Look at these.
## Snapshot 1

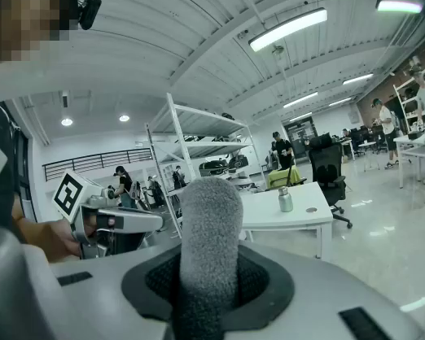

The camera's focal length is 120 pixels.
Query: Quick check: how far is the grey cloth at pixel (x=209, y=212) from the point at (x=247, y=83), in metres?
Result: 3.55 metres
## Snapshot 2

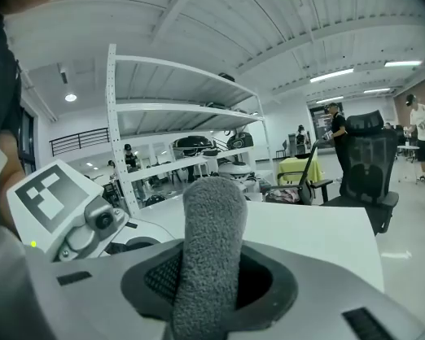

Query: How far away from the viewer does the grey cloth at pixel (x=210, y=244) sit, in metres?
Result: 0.06 metres
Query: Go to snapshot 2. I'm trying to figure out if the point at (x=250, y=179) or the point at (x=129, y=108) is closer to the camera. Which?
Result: The point at (x=129, y=108)
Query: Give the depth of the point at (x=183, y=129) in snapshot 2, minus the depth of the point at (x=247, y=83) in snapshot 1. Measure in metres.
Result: -1.17 metres
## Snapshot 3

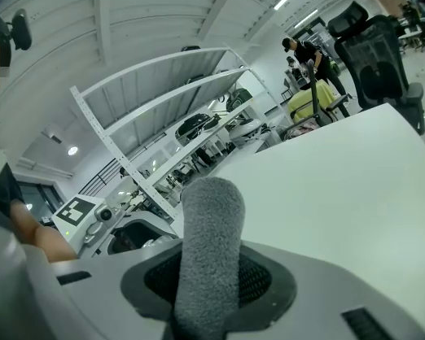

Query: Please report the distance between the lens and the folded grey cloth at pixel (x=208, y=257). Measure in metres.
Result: 0.06 metres
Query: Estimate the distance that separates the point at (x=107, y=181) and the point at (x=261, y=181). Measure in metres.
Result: 7.29 metres
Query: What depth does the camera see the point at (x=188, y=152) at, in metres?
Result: 0.85 metres
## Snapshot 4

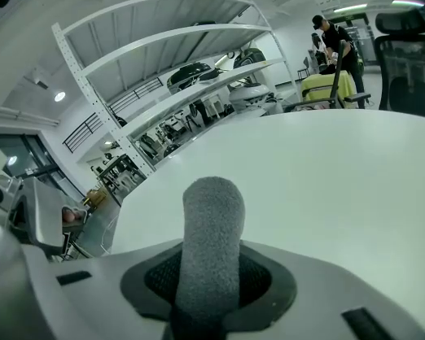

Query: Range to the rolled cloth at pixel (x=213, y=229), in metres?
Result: 0.07 metres
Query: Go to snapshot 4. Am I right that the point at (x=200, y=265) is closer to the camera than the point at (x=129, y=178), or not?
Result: Yes
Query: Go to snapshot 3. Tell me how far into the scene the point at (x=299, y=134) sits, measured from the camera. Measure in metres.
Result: 0.95 metres
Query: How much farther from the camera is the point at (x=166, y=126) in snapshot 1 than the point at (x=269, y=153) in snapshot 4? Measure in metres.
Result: 1.31 metres
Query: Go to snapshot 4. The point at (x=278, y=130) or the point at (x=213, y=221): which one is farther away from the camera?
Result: The point at (x=278, y=130)
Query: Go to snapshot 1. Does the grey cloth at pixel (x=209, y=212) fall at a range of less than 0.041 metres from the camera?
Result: No
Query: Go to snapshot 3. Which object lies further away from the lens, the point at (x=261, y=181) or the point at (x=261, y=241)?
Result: The point at (x=261, y=181)
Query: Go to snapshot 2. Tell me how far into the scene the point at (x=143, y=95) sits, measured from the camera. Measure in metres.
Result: 1.14 metres
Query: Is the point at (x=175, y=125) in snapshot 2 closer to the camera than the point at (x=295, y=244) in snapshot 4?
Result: No
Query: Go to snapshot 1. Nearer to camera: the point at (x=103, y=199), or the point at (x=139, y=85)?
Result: The point at (x=103, y=199)
